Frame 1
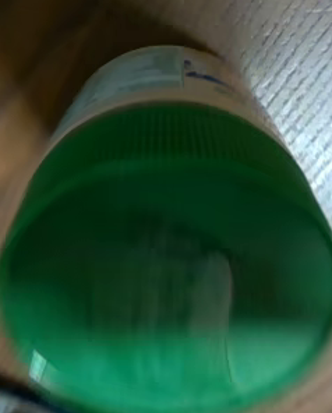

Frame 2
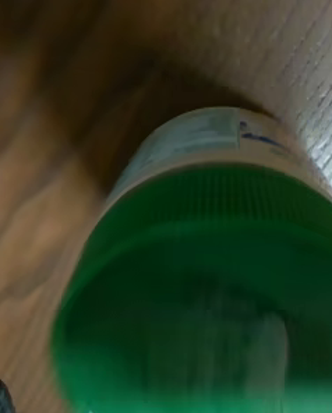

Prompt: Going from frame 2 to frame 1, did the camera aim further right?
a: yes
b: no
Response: a

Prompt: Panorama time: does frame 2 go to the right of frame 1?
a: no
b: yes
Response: a

